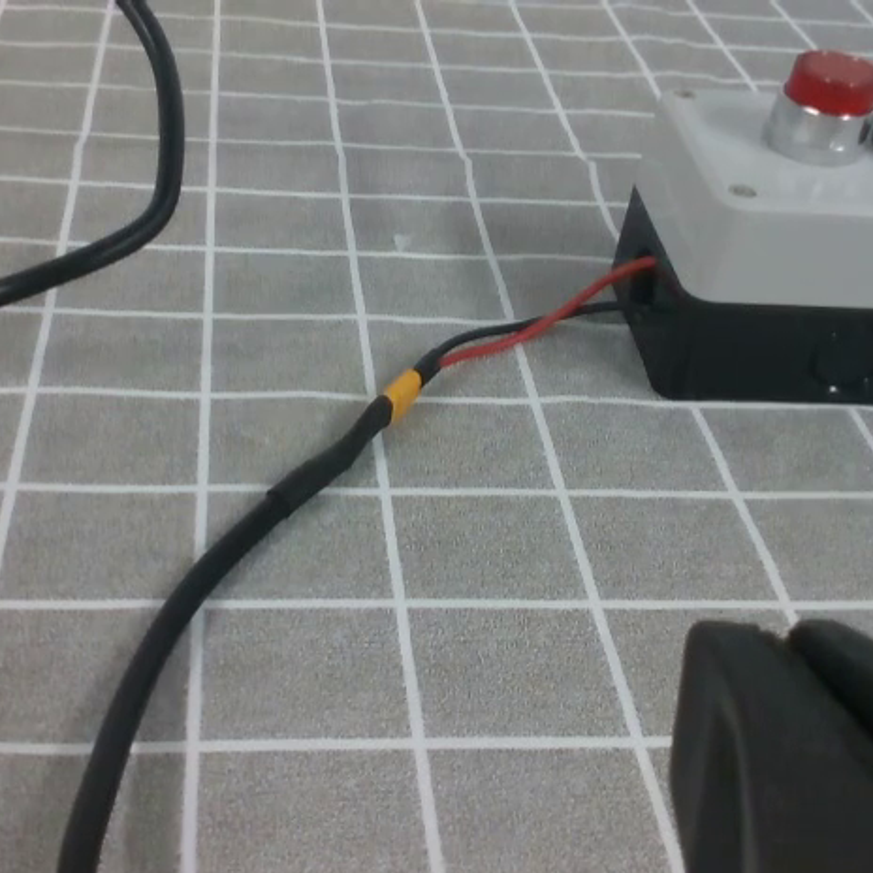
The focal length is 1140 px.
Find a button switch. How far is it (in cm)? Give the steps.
Location: (834, 85)
Edges: (804, 163), (846, 52)
Size in pixels = √((846 - 804)² + (163 - 52)²) = 119 px
True size ≈ 3.2 cm
Distance from the camera = focal length × true size / size in pixels = 1140 × 3.2 / 119 = 30.7 cm
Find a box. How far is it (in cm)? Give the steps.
Location: (798, 215)
Edges: (780, 91), (780, 401)
Size in pixels = 401 - 91 = 310 px
True size ≈ 8.9 cm
Distance from the camera = focal length × true size / size in pixels = 1140 × 8.9 / 310 = 32.7 cm
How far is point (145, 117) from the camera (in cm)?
45.4
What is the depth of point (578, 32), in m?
0.545
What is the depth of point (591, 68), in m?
0.515
